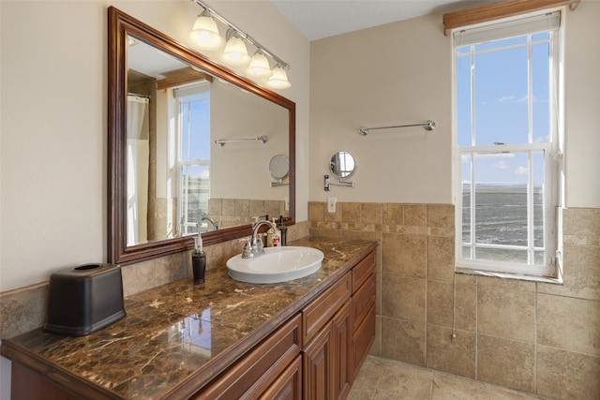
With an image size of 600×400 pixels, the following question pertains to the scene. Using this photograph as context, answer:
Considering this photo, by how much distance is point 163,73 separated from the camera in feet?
4.25

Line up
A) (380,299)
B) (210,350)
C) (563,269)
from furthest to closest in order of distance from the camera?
(380,299) → (563,269) → (210,350)

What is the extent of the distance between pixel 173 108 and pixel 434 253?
1886 mm

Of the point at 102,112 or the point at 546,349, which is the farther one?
the point at 546,349

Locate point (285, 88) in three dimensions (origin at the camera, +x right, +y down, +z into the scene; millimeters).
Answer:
(-100, -771, 2062)

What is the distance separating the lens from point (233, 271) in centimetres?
132

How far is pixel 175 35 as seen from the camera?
1325mm

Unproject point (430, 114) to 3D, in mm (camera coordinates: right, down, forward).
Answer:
(936, -611, 2137)

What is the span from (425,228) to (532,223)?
0.67 metres

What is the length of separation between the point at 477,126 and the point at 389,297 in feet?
4.59

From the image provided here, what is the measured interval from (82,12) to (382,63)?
192 centimetres

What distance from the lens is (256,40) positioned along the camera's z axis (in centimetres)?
186

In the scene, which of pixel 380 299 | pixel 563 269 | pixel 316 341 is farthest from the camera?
pixel 380 299

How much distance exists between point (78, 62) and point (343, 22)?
1.88 m

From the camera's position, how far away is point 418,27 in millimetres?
2172

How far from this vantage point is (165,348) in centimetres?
75

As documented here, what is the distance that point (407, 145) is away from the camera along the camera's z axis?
2.21 metres

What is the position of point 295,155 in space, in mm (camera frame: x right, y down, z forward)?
(-33, -344, 2328)

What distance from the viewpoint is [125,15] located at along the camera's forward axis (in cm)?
109

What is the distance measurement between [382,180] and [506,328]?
1.27 meters

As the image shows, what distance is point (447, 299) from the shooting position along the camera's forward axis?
2.10 m

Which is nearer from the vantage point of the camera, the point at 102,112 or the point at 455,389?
the point at 102,112
